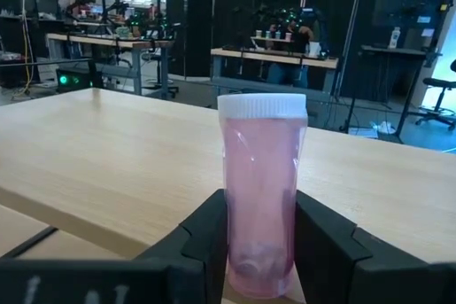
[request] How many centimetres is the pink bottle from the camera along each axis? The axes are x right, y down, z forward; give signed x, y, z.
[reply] 0.9, 1.0, 8.2
